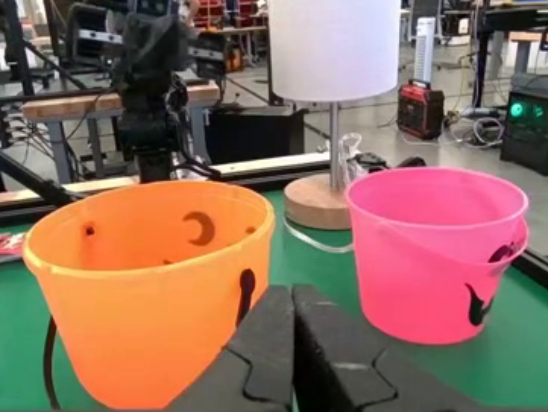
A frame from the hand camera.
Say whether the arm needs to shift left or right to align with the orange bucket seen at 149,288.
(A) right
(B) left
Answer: (B)
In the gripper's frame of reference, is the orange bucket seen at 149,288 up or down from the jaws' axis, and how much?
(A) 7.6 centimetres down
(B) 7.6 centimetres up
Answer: (A)
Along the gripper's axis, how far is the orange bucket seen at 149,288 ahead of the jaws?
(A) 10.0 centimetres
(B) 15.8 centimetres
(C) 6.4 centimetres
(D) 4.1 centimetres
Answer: (B)
